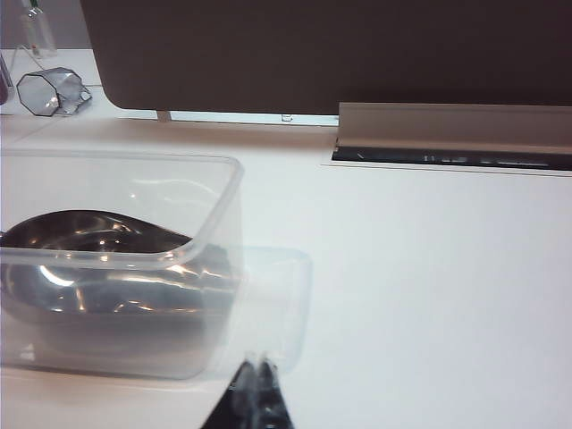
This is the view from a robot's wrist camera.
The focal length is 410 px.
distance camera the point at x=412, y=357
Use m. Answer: 0.28 metres
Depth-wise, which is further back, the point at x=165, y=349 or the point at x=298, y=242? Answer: The point at x=298, y=242
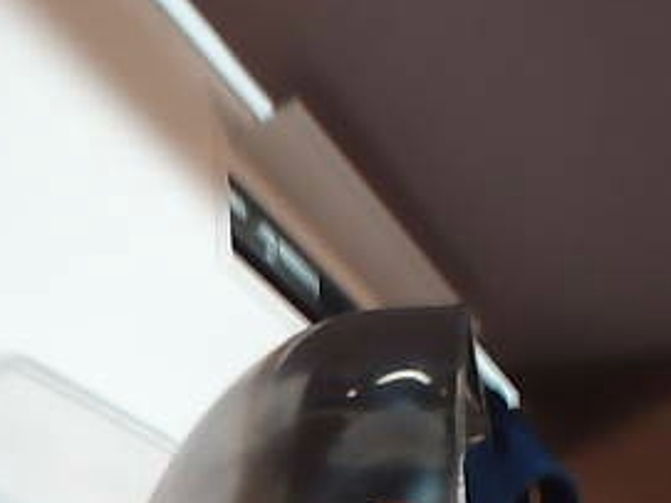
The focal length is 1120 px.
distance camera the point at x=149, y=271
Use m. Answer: 0.59 metres
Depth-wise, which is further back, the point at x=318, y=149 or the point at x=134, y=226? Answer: The point at x=318, y=149
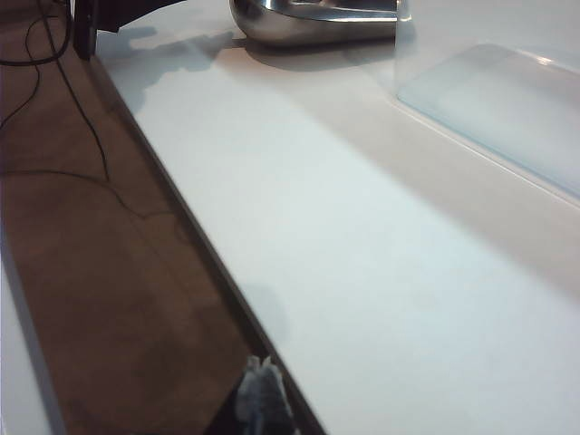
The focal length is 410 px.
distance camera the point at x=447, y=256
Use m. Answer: 0.21 metres
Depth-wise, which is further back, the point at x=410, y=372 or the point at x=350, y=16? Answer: The point at x=350, y=16
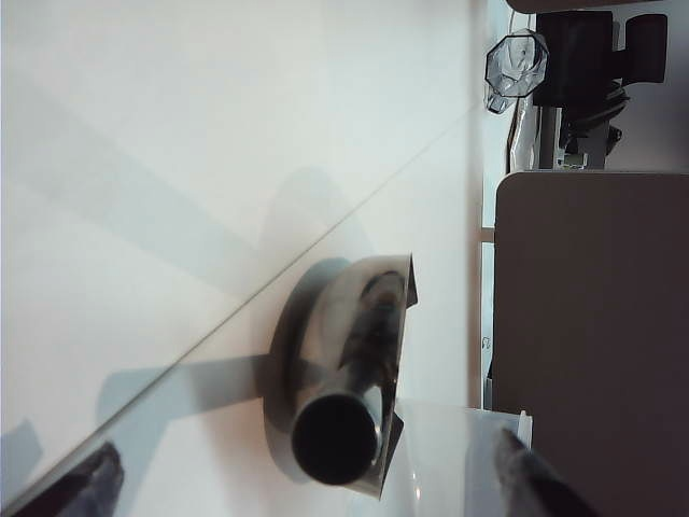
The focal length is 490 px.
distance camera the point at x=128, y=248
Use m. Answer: 0.15 metres
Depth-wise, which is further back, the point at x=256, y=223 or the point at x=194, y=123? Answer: The point at x=256, y=223
